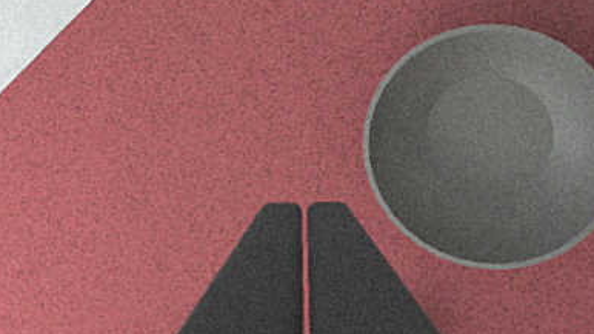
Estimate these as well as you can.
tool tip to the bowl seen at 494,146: 261 millimeters.
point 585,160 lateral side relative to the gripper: Right.
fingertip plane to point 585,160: 194 millimeters.
